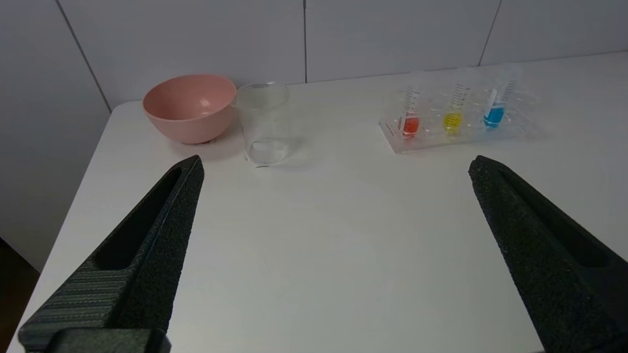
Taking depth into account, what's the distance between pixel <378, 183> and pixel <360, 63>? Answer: approx. 0.333 m
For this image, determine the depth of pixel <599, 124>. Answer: approx. 0.586 m
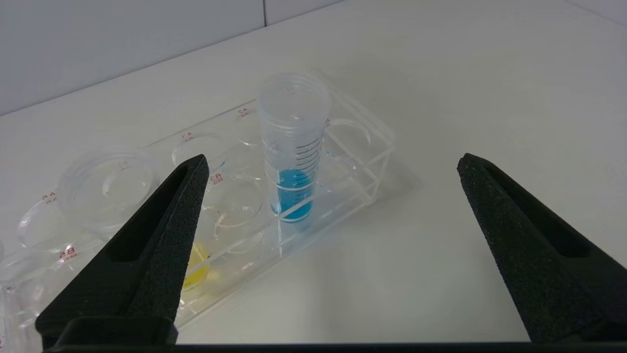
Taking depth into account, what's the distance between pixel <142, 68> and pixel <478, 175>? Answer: approx. 0.352 m
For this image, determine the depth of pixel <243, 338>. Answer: approx. 0.193 m
